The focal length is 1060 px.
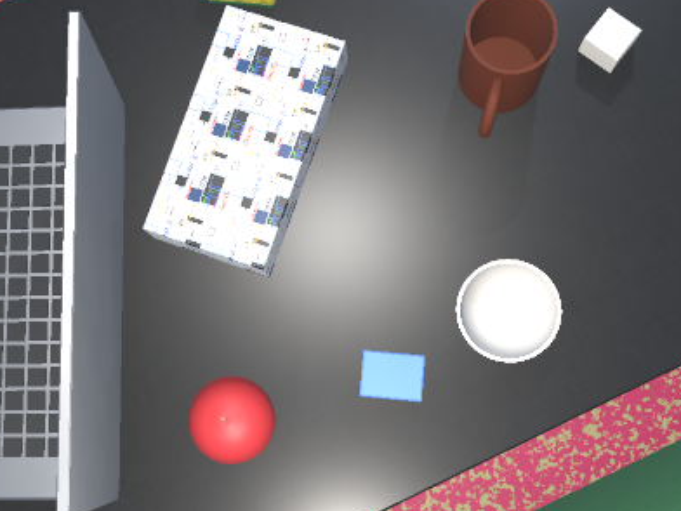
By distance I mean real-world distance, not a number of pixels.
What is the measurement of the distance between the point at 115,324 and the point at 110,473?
0.388ft

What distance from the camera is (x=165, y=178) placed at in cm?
85.0

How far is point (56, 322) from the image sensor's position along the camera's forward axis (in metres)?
0.869

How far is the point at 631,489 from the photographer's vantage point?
121.2cm

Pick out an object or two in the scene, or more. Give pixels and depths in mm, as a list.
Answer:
- cube [608, 40]: 864 mm
- bowl [509, 310]: 861 mm

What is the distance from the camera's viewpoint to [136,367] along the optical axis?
873 mm

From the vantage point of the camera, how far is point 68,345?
663 millimetres

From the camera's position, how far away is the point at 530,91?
860 mm

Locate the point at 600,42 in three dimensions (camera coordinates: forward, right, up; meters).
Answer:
(0.864, 0.208, 0.170)

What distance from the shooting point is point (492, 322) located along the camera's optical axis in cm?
86.0

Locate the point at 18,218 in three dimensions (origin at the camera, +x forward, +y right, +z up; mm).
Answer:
(885, -273, 32)

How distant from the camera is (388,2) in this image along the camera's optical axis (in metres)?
0.913
